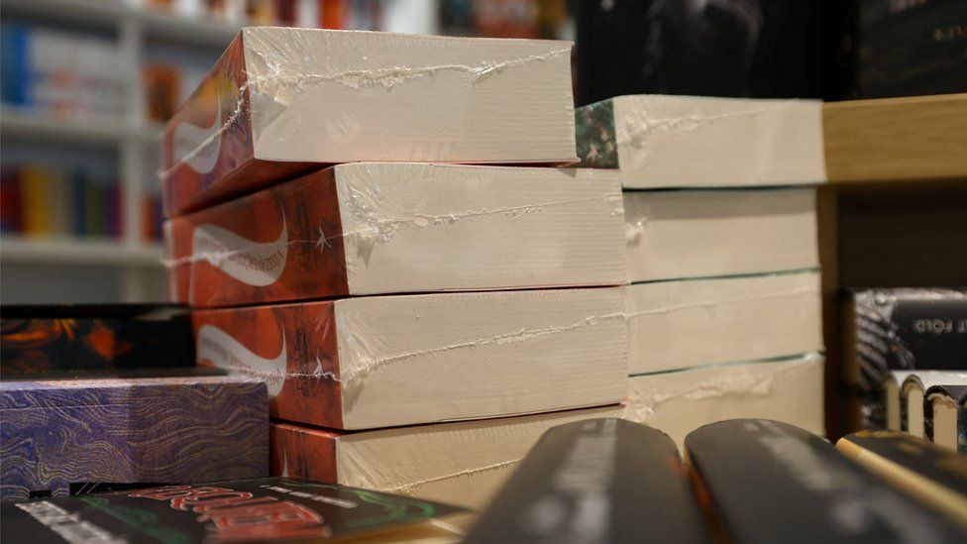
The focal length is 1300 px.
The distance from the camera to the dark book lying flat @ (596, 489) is 0.328m.
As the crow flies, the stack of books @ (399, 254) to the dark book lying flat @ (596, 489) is 0.139m.
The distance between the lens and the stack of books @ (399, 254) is 0.439m.
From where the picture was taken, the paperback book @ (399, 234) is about 0.440m away.
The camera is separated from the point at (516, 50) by 0.463m.
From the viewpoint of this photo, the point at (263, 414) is 0.465m away.
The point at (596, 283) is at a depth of 0.477m.
